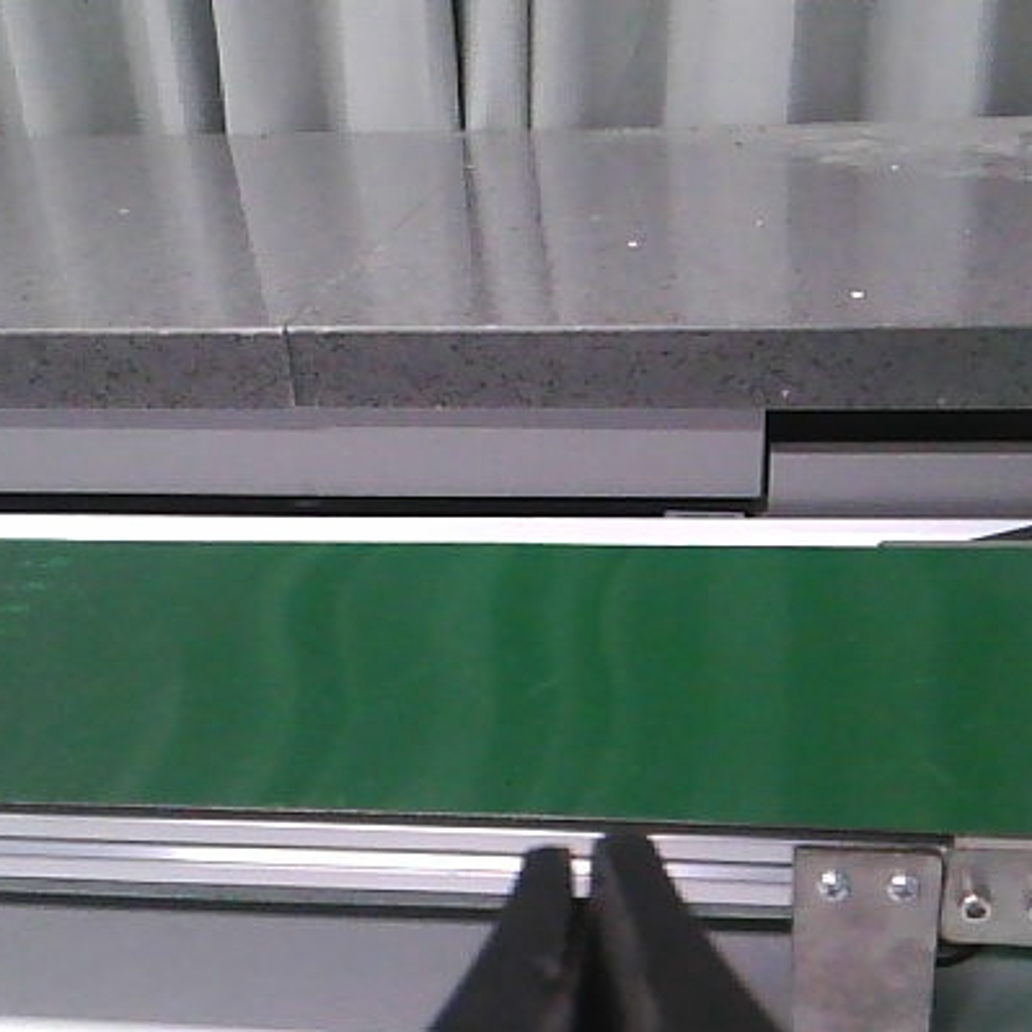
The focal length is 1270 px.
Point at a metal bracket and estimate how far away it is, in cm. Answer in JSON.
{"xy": [862, 903], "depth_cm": 29.5}
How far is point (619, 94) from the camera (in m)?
1.168
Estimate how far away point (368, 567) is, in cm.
41.9
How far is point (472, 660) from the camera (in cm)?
36.6
